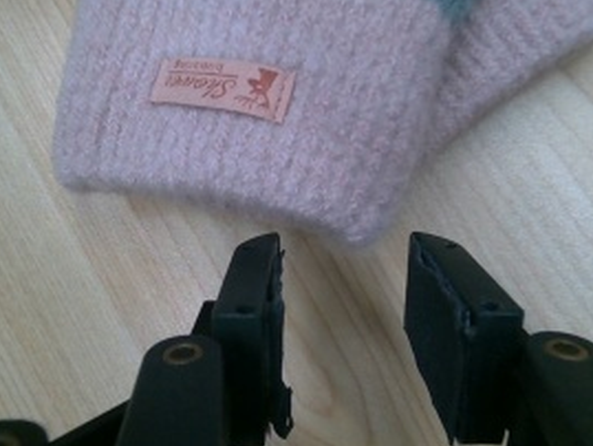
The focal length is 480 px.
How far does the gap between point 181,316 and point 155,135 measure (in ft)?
0.16

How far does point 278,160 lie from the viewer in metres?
0.10

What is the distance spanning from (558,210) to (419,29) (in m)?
0.06

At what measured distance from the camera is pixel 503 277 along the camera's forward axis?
0.12 meters

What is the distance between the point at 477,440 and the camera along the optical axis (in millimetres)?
71

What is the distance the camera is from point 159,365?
63 mm

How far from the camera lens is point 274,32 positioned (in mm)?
98

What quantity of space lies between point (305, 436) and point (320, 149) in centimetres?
7.2

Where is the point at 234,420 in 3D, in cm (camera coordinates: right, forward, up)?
(-0.9, 7.0, -2.9)

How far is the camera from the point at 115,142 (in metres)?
0.10

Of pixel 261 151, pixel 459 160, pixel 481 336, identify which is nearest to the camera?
pixel 481 336

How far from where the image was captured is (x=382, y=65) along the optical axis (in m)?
0.09

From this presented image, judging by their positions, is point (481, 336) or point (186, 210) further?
point (186, 210)

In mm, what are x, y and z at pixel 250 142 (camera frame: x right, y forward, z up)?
(-9, 96, 16)

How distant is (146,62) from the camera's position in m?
0.10

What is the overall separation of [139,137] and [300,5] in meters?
0.04

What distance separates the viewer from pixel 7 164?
0.430 ft

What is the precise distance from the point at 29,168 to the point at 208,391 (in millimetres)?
101

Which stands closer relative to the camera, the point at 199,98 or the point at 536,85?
the point at 199,98

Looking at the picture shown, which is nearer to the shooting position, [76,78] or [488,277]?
[488,277]

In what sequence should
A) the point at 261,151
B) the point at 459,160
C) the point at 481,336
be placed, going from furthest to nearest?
the point at 459,160 → the point at 261,151 → the point at 481,336

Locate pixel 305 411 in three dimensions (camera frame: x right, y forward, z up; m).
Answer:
(0.002, 0.119, -0.047)

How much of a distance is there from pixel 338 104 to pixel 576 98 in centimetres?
6.8
